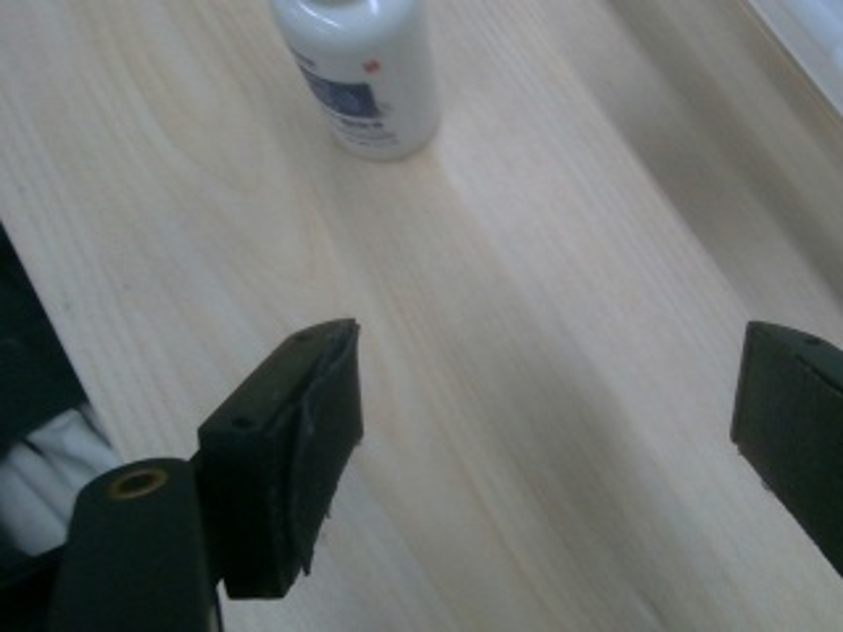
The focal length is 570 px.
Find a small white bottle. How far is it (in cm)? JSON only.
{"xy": [356, 40], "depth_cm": 11.0}
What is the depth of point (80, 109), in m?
0.159
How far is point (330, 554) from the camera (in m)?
0.139
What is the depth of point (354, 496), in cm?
14.1
